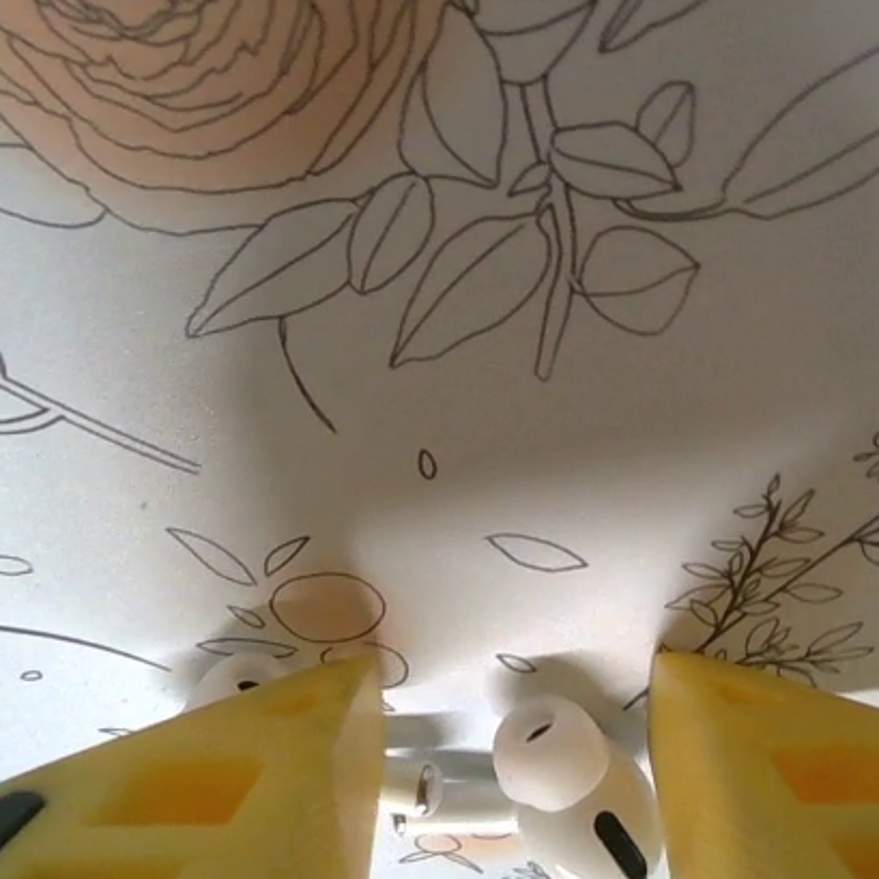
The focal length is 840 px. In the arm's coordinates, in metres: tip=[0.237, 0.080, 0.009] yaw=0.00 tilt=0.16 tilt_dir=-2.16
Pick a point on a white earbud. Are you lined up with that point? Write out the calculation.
White earbud: pixel (566, 774)
Where the gripper would land: (517, 695)
Gap right in the picture: about 0.006 m
Gap up in the picture: about -0.004 m
Picture right, in the arm's axes = (cos(yaw), sin(yaw)) = (cos(0.00), sin(0.00)) = (1.000, 0.000)
Picture up, in the arm's axes = (-sin(yaw), cos(yaw)) = (0.000, 1.000)
Move = gap right * picture right + gap up * picture up = 0.006 * (1.000, 0.000) + (-0.004) * (0.000, 1.000) = (0.006, -0.004) m
Target = tip + move = (0.237, 0.080) + (0.006, -0.004) = (0.243, 0.076) m
Length of the move = sqrt(0.006^2 + (-0.004)^2) = 0.007 m
Lined up (within 0.02 m)? 0.007 < 0.02, so yes
